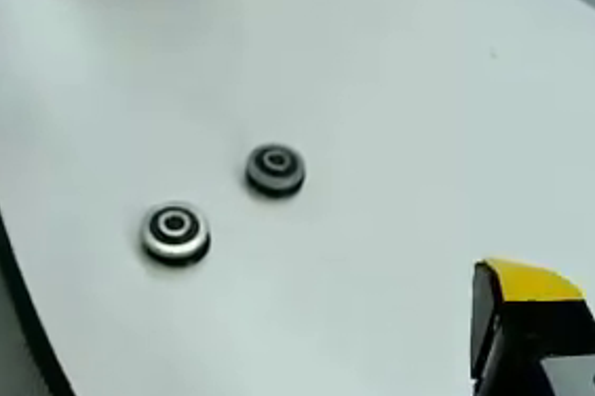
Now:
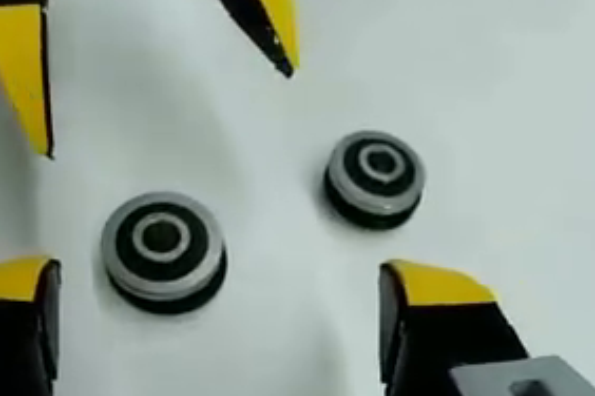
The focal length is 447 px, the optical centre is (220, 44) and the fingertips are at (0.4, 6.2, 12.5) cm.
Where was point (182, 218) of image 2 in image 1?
[184, 213]
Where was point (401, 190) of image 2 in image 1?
[291, 172]
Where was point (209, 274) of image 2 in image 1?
[205, 236]
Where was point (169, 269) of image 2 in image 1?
[179, 239]
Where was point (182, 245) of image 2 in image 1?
[185, 226]
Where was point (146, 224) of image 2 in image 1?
[165, 217]
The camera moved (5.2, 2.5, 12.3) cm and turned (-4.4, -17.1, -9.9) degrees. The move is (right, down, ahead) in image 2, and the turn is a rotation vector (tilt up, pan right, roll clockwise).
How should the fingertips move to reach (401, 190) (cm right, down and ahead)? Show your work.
Match in image 1: (291, 172)
Lens distortion: too large to triangulate
Depth ~ 16.1 cm
Right of the camera ~ 7.2 cm
Down from the camera ~ 5.8 cm
Offset = (right, down, depth) - fingertips = (7.2, 5.8, 16.1) - (0.4, 6.2, 12.5) = (6.8, -0.4, 3.6) cm
Between the fingers? no
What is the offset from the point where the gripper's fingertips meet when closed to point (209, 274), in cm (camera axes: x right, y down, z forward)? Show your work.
Match in image 1: (205, 236)
Lens distortion: significant, but it mostly cancels in the depth
Corrected for the turn = (205, 236) rotated by (4.4, 17.1, 9.9) degrees = (309, 207)
Parallax in x = 309 - 209 = 100 px
Pixels from centre = 309 - 220 = 89 px
Depth = (focal length * move right - pixels from centre * move ahead) / parallax = (447 * 5.2 - 89 * 12.3) / 100 = (2324.4 - 1094.7) / 100 = 1229.7 / 100 = 12.3 cm
Right of the camera ~ -0.3 cm
Down from the camera ~ 7.0 cm
Offset = (right, down, depth) - fingertips = (-0.3, 7.0, 12.3) - (0.4, 6.2, 12.5) = (-0.7, 0.8, -0.2) cm
Between the fingers? yes
